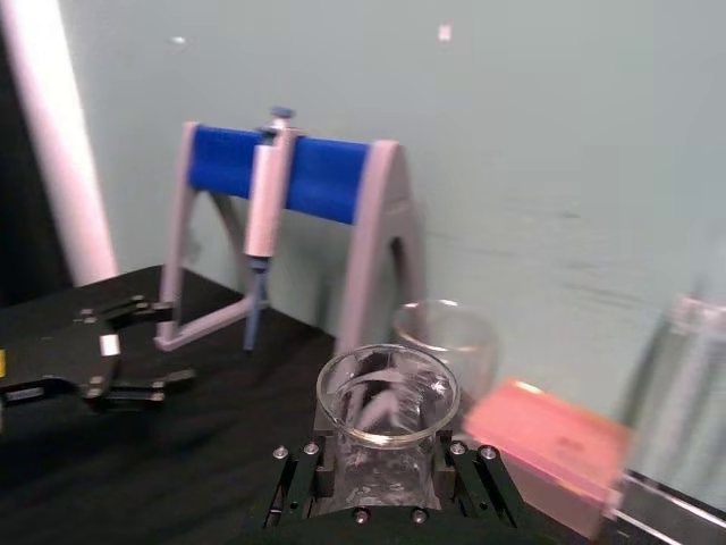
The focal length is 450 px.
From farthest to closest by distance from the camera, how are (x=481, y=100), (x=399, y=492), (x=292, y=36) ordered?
(x=292, y=36) > (x=481, y=100) > (x=399, y=492)

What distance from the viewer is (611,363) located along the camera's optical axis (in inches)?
15.02

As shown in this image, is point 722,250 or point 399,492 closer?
point 399,492

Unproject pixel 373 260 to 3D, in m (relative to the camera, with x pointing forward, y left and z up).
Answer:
(0.369, -0.011, 0.010)

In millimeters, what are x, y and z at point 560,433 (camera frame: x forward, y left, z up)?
(366, -166, -132)

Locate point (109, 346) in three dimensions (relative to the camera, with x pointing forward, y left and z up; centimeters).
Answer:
(33.8, 19.1, -5.6)

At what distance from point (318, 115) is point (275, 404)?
323 millimetres

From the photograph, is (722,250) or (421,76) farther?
(421,76)

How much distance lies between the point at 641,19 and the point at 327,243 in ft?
1.234

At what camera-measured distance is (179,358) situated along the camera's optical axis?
1.777 feet

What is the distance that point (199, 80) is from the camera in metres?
0.630

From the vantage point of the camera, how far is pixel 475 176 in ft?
1.344

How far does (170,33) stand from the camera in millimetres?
641

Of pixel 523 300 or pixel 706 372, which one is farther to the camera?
pixel 523 300

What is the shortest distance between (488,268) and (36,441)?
45.6 cm

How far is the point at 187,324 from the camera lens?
592 millimetres

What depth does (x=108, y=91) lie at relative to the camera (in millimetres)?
810

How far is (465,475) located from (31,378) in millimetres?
312

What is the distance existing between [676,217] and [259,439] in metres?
0.394

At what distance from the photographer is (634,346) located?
36.6 centimetres

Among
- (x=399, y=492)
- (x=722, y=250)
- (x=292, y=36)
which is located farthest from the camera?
(x=292, y=36)

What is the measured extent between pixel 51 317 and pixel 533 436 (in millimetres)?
636

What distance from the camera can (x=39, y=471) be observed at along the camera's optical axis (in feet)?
1.254
